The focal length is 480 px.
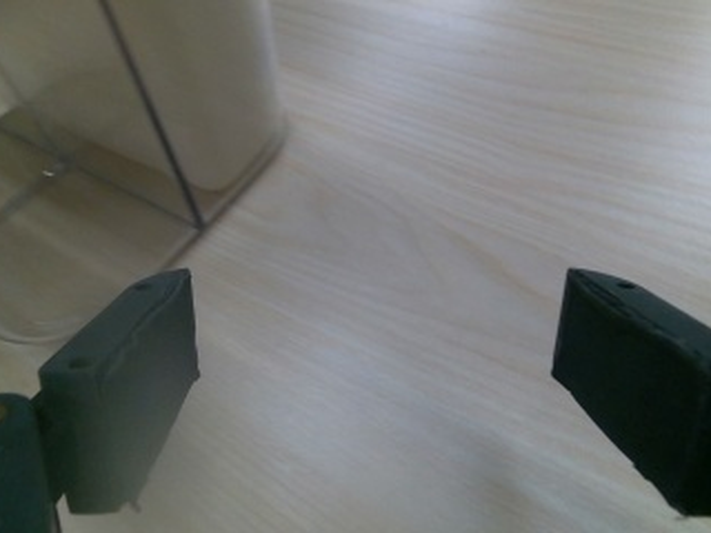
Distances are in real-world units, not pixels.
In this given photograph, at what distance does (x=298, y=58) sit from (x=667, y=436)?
0.237 metres

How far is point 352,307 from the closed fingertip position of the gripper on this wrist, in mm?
51

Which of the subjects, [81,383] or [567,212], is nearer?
[81,383]

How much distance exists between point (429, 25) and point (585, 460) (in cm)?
22.9

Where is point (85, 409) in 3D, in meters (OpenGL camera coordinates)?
(-0.036, -0.019, -0.062)

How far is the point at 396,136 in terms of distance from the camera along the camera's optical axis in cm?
21.3

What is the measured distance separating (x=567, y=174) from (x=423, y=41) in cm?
11.4

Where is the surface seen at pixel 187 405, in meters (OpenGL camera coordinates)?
(-0.051, -0.042, -0.145)

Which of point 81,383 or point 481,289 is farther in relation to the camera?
point 481,289

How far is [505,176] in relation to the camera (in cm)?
19.6

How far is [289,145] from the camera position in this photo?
213 mm

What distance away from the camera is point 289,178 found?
0.201m

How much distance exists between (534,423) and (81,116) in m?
0.207

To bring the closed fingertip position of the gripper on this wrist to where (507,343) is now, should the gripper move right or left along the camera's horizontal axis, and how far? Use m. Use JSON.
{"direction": "right", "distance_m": 0.044}

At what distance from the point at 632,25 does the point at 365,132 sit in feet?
0.519

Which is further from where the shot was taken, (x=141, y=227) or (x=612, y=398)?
(x=141, y=227)

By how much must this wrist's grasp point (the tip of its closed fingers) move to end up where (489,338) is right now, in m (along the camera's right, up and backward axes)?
(0.039, -0.016, -0.041)

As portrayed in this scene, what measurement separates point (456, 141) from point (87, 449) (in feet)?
0.604

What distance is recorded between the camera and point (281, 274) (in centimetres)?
17.2

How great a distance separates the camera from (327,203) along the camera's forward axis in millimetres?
192

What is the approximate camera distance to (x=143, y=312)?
0.252ft

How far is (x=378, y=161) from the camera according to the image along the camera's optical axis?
204 millimetres

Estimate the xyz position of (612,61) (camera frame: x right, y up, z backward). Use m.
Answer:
(0.124, 0.099, -0.238)

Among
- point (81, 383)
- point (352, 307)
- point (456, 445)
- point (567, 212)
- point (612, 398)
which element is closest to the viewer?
point (81, 383)

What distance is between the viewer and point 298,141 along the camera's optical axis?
21.4 cm

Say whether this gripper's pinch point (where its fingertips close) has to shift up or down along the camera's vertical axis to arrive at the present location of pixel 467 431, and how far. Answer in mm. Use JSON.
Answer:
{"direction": "down", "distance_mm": 40}

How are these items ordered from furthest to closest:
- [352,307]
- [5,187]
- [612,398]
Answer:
[5,187] > [352,307] > [612,398]
